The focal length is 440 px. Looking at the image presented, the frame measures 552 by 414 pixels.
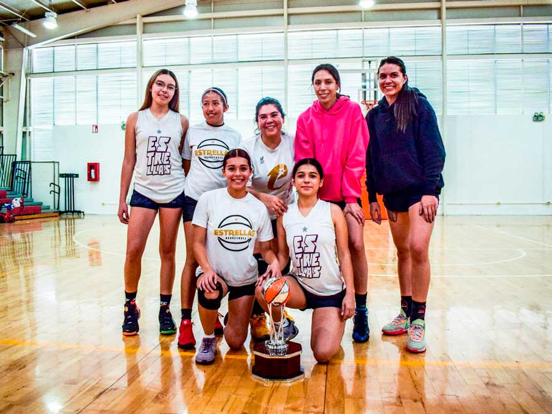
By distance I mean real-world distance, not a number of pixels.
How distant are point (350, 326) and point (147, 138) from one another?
177cm

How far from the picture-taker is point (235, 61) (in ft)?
43.4

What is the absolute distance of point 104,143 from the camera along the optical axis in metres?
14.0

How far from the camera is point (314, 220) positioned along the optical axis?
2358mm

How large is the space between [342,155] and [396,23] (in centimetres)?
1168

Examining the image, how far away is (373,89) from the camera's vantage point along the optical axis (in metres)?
12.6

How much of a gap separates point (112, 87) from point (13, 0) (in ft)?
11.6

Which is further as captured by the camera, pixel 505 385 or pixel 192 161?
pixel 192 161

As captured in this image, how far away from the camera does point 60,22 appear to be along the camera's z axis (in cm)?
1378

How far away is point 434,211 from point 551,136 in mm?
12496

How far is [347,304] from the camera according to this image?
2236 millimetres

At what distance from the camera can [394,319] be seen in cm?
280

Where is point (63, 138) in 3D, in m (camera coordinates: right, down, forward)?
(-6.84, -2.19, 14.06)

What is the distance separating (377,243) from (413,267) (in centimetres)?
479

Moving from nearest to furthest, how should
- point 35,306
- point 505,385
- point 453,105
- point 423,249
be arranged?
point 505,385
point 423,249
point 35,306
point 453,105

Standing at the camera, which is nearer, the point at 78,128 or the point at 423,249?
the point at 423,249

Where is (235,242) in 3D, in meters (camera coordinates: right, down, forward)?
(-0.22, 0.19, 2.37)

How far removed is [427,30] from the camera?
1270 centimetres

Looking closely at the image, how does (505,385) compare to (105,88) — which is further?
(105,88)

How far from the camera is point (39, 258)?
5482 millimetres

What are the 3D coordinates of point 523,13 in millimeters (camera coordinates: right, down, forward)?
(6993, -5449, 12438)

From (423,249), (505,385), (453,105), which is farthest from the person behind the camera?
(453,105)

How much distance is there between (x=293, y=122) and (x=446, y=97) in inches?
174
